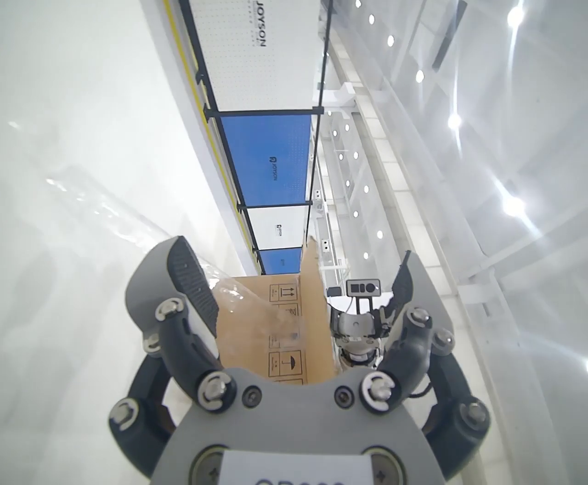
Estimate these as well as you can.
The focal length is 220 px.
What's the depth of the box located at x=284, y=321 in this frame? I need it in m. Digits only. -> 0.34
What's the depth of the surface at x=535, y=169 in this frame? I need it in m. Digits only. -> 5.11
What's the depth of the surface at x=189, y=69 in this frame? I need it in m. Digits only. -> 1.73
What's the depth of the surface at x=534, y=138 in this frame? I need it in m. Digits only. -> 5.02
What's the depth of the surface at x=136, y=175 in this frame? I need it in m. Digits only. -> 0.21
